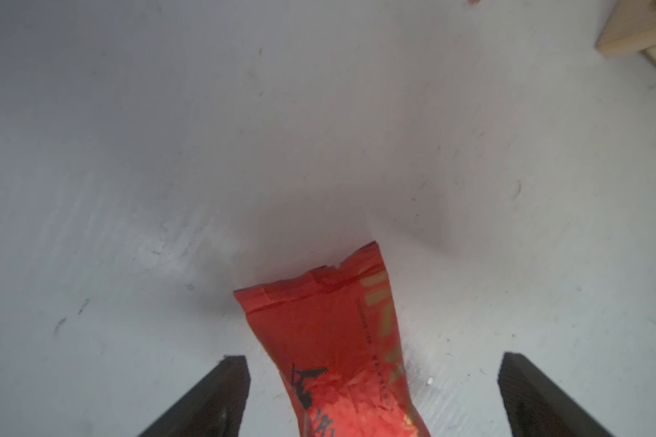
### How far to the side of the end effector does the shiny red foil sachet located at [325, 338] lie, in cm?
1.3 cm to the left

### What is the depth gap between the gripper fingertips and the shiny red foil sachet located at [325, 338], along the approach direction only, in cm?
1.2 cm

